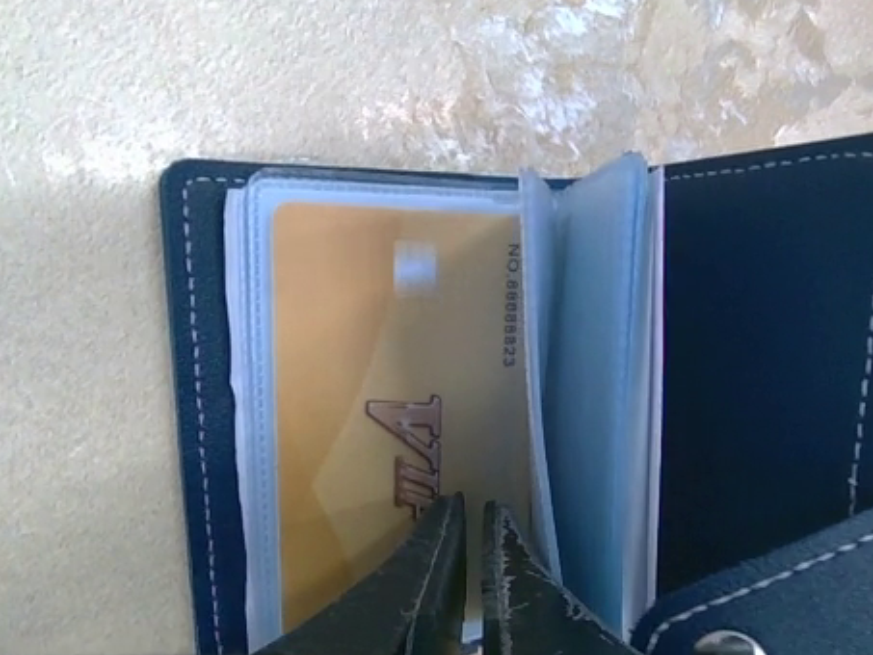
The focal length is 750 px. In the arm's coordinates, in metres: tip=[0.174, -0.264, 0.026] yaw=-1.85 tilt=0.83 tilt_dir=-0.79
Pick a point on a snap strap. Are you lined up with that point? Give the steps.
Snap strap: at (812, 571)
Going straight down, the gripper lands at: (464, 513)
Gap right in the image: about 0.015 m
Gap up in the image: about 0.009 m, ignoring height (the point only appears below the landing spot because of the viewpoint)
Image right, in the arm's axes = (cos(yaw), sin(yaw)) = (cos(-1.85), sin(-1.85)) = (-0.276, -0.961)
Image up, in the arm's axes = (-sin(yaw), cos(yaw)) = (0.961, -0.276)
Move = gap right * image right + gap up * image up = 0.015 * (-0.276, -0.961) + 0.009 * (0.961, -0.276) = (0.005, -0.017) m
Goal = tip + move = (0.174, -0.264) + (0.005, -0.017) = (0.179, -0.281) m
Distance to move = sqrt(0.005^2 + (-0.017)^2) = 0.018 m
Lined up (within 0.02 m)? 0.018 < 0.02, so yes
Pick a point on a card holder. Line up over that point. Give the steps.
Card holder: at (781, 368)
Going straight down, the gripper lands at: (464, 513)
Gap right in the image: about 0.030 m
Gap up in the image: about 0.033 m
Image right, in the arm's axes = (cos(yaw), sin(yaw)) = (cos(-1.85), sin(-1.85)) = (-0.276, -0.961)
Image up, in the arm's axes = (-sin(yaw), cos(yaw)) = (0.961, -0.276)
Move = gap right * image right + gap up * image up = 0.030 * (-0.276, -0.961) + 0.033 * (0.961, -0.276) = (0.023, -0.038) m
Goal = tip + move = (0.174, -0.264) + (0.023, -0.038) = (0.197, -0.302) m
Distance to move = sqrt(0.023^2 + (-0.038)^2) = 0.044 m
Lined up to begin with (within 0.02 m)? 0.044 >= 0.02, so no
